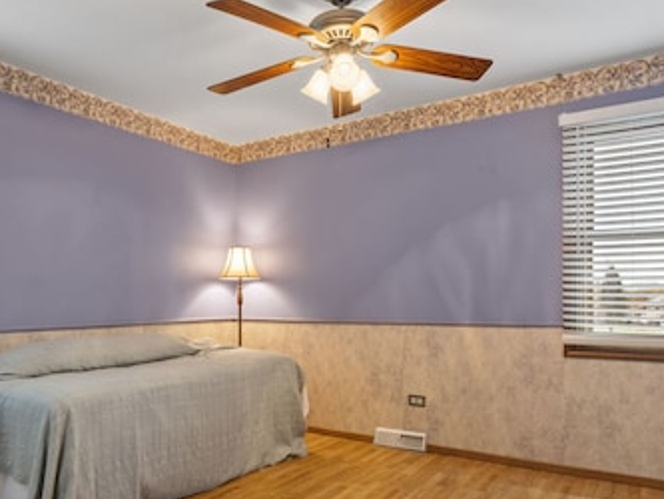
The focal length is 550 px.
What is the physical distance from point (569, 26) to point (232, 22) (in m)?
1.76

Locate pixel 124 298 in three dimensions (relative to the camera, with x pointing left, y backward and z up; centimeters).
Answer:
(154, -393, -37)

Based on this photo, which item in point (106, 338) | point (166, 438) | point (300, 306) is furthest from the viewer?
point (300, 306)

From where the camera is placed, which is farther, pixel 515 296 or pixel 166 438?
pixel 515 296

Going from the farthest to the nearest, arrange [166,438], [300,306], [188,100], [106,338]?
[300,306], [188,100], [106,338], [166,438]

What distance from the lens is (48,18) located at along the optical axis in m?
2.80

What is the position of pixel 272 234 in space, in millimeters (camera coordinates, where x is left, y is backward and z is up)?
(544, -4862, 117)

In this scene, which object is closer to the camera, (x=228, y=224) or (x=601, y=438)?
(x=601, y=438)

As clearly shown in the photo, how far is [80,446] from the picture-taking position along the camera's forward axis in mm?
2338

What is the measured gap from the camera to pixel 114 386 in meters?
2.66

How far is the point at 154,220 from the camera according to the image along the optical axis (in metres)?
4.22

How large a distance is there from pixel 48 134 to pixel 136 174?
714 mm

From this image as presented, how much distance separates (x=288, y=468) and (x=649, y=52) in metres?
3.35

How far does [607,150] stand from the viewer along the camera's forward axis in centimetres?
362

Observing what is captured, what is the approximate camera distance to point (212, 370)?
324cm

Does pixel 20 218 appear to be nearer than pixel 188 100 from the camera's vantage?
Yes

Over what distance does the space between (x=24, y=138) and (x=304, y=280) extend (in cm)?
233

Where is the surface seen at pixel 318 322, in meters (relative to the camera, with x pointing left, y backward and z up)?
(0.13, -4.58, -0.62)

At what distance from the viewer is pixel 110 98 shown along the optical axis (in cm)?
388

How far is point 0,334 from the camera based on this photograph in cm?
312

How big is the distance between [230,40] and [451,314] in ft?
7.66

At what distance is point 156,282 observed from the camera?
13.8ft

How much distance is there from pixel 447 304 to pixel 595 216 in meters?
1.09
